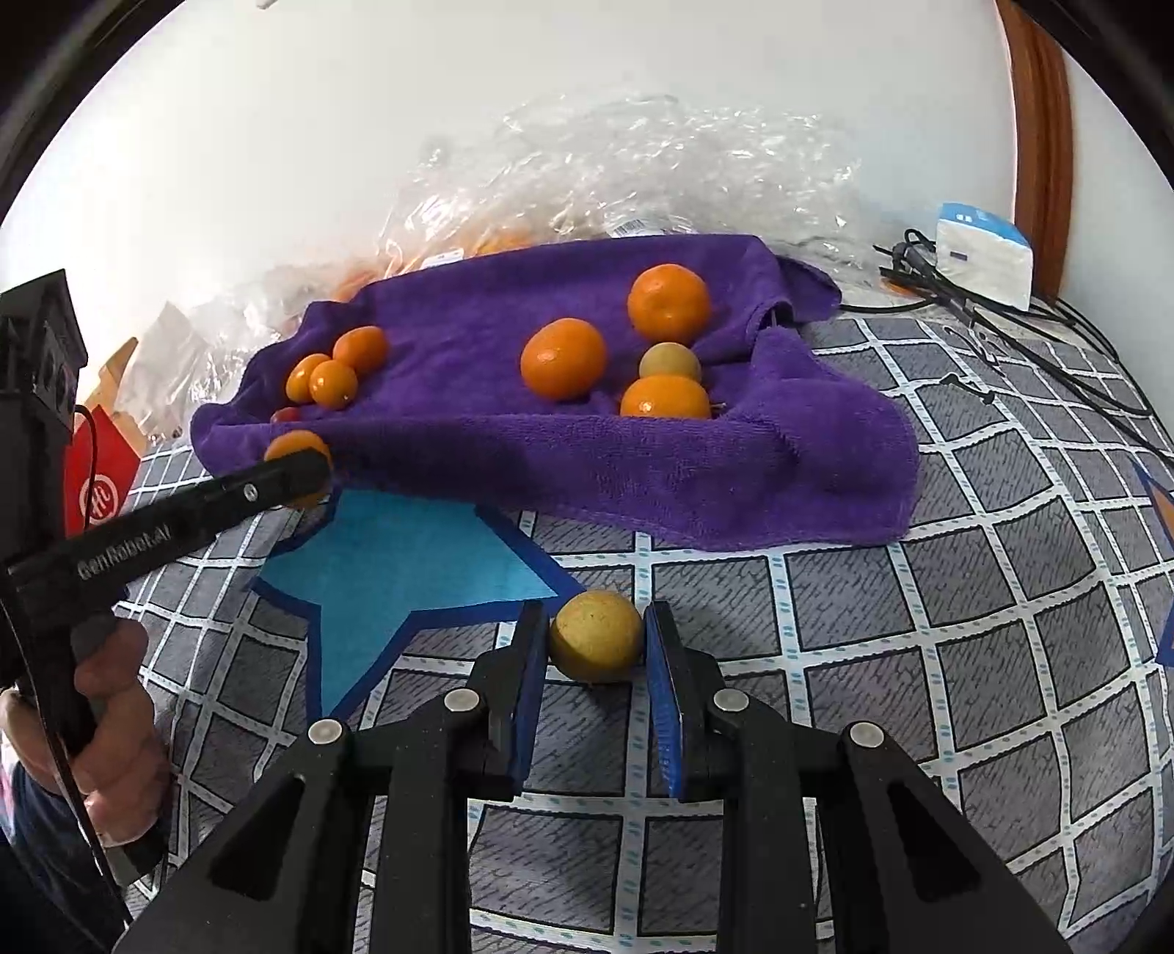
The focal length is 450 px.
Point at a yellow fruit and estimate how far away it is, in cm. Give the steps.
Location: (596, 634)
Edges: (595, 590), (595, 681)
Size in pixels = 681 - 590 = 91 px
Real size ≈ 2.3 cm
Distance from the camera = focal length · real size / size in pixels = 450 · 2.3 / 91 = 11.4 cm
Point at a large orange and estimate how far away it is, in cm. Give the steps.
Location: (564, 359)
Edges: (533, 390), (595, 329)
Size in pixels = √((595 - 533)² + (390 - 329)²) = 87 px
Real size ≈ 3.9 cm
Distance from the camera = focal length · real size / size in pixels = 450 · 3.9 / 87 = 20.2 cm
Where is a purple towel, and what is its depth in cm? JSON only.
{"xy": [808, 455], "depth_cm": 12.3}
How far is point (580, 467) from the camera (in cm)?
14.7
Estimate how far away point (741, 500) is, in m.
0.13
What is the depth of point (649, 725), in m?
0.11
